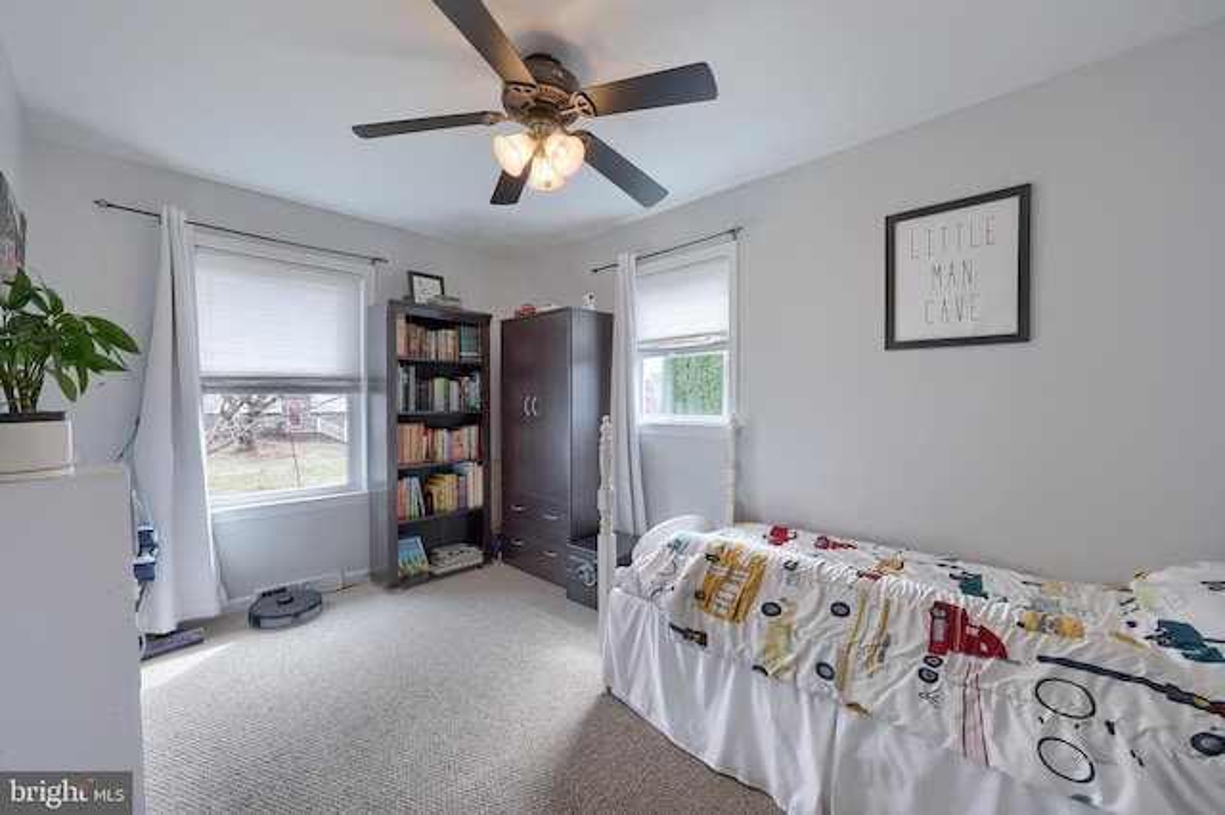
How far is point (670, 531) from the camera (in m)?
2.189
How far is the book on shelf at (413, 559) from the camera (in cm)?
327.3
